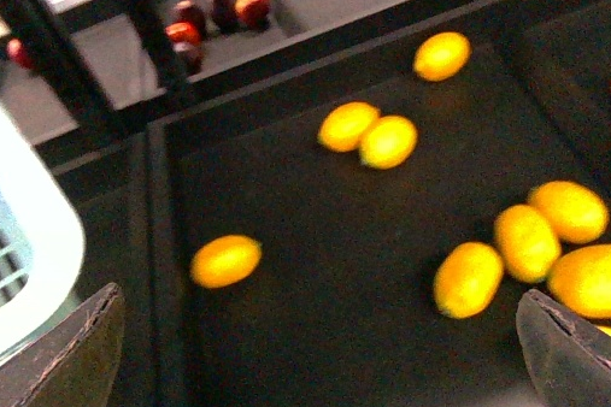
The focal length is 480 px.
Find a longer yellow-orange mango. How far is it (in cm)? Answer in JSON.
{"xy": [606, 279], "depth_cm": 43.0}
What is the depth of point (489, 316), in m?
0.484
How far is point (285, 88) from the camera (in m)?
0.769
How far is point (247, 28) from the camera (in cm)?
113.0
